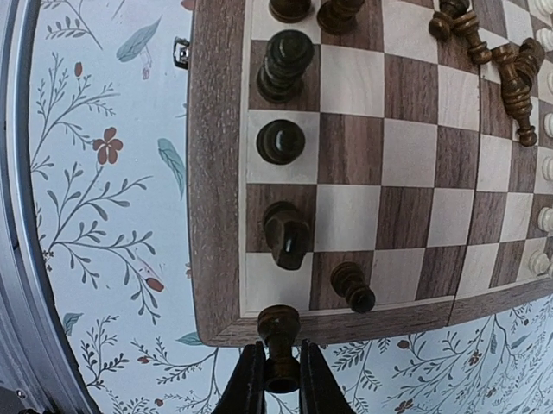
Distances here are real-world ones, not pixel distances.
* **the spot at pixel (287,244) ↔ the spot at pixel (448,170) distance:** 3.8 inches
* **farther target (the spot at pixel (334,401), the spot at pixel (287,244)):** the spot at pixel (287,244)
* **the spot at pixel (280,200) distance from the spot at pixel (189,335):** 4.1 inches
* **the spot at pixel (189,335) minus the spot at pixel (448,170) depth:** 1.3 inches
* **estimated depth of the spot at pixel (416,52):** 4.6 inches
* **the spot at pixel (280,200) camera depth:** 4.9 inches
